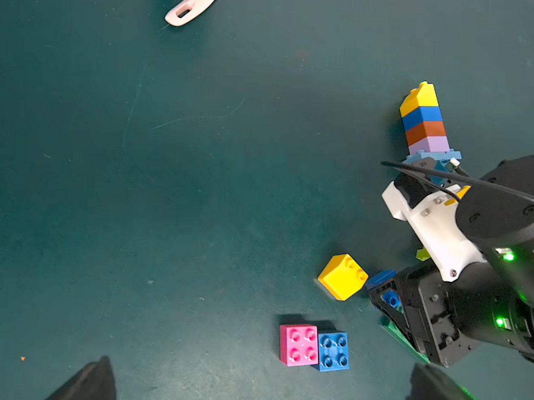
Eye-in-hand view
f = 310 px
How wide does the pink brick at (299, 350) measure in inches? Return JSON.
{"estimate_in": 1.4}
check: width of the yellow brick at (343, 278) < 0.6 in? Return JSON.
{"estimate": false}
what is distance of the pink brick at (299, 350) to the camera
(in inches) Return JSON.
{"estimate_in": 11.6}
